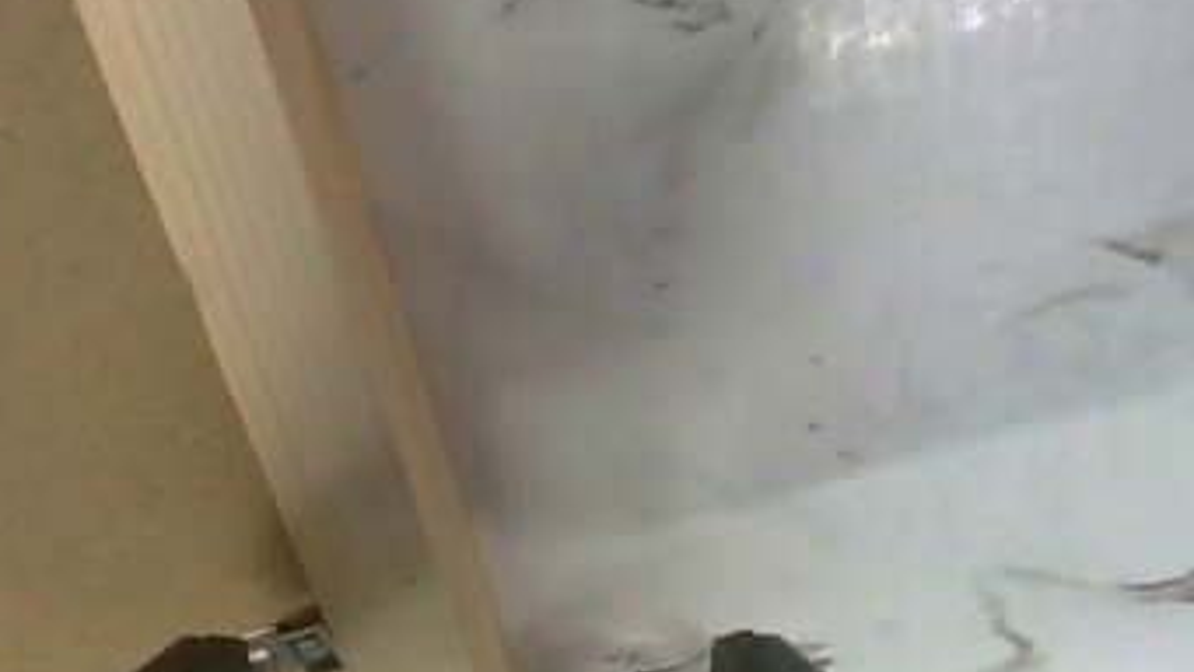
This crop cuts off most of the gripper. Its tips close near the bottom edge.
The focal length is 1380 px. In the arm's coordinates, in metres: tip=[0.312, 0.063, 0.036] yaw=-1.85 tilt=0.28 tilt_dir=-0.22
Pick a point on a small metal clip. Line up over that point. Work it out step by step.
Small metal clip: at (292, 645)
Going straight down, the gripper lands at: (485, 617)
Offset right in the image ≈ -0.025 m
Offset up in the image ≈ -0.013 m
Image right, in the arm's axes = (cos(yaw), sin(yaw)) = (cos(-1.85), sin(-1.85)) = (-0.276, -0.961)
Image up, in the arm's axes = (-sin(yaw), cos(yaw)) = (0.961, -0.276)
Move = offset right * image right + offset up * image up = -0.025 * (-0.276, -0.961) + (-0.013) * (0.961, -0.276) = (-0.006, 0.028) m
New position = tip + move = (0.312, 0.063) + (-0.006, 0.028) = (0.306, 0.091) m
Length of the move = sqrt((-0.006)^2 + 0.028^2) = 0.029 m
Lined up already (within 0.02 m)? 0.029 >= 0.02, so no
